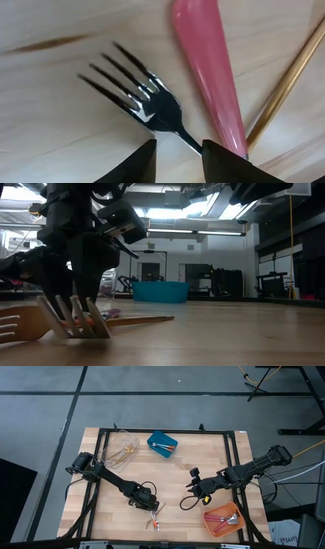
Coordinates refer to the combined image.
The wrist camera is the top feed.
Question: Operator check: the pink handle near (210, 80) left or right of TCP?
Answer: Right

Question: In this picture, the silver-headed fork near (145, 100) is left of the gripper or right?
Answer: Left

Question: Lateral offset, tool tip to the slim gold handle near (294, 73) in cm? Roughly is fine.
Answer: Right: 6 centimetres

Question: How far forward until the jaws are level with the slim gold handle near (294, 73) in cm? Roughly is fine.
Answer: 1 centimetre

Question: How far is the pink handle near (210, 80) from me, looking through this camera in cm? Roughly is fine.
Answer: 9 centimetres

